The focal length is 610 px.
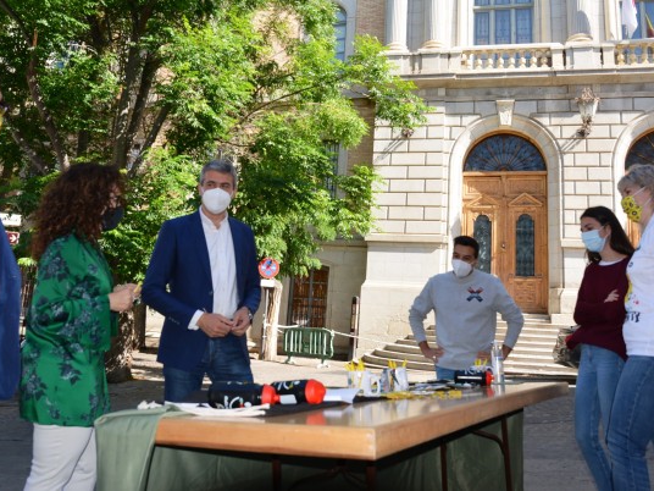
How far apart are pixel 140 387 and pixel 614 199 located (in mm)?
13672

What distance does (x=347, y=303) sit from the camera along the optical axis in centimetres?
1969

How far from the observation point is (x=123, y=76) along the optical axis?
11.0 meters

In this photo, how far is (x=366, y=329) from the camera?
18054 millimetres

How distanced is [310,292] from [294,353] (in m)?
3.45

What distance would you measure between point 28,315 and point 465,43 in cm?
1900

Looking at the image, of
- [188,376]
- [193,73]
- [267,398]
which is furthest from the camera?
[193,73]

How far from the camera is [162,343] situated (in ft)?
13.3

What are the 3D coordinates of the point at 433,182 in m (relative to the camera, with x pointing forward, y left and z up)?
(18.46, -3.20, 1.89)

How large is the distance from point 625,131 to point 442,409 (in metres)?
17.9

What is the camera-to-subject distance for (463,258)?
222 inches

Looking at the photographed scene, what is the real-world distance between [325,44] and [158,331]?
1397 cm

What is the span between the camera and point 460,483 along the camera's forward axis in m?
4.35

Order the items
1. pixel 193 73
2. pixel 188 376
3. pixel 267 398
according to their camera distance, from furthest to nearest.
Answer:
pixel 193 73 → pixel 188 376 → pixel 267 398

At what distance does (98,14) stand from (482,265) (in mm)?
12753

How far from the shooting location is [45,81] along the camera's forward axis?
9544 millimetres

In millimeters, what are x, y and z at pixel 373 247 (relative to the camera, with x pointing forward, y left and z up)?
(18566, -1420, -55)

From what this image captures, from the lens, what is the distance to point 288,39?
14.2 metres

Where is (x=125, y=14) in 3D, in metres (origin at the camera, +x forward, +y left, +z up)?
(10.84, 3.65, 4.18)

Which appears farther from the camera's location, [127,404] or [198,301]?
[127,404]

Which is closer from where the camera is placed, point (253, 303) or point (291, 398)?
point (291, 398)

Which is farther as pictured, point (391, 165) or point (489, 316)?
point (391, 165)

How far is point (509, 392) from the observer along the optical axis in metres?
3.24
